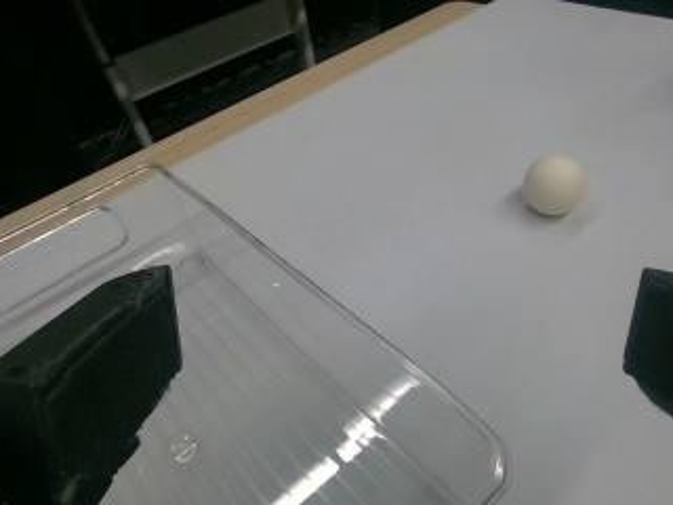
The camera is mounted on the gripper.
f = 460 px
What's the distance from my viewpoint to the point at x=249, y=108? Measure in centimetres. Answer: 53.2 centimetres.
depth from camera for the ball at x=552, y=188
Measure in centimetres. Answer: 28.5 centimetres.
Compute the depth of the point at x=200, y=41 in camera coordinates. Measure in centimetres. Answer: 168.5 centimetres.
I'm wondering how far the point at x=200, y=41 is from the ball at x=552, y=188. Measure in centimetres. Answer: 169.9 centimetres.
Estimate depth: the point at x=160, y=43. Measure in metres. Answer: 1.599 metres.
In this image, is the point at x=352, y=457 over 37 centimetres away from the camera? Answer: No.
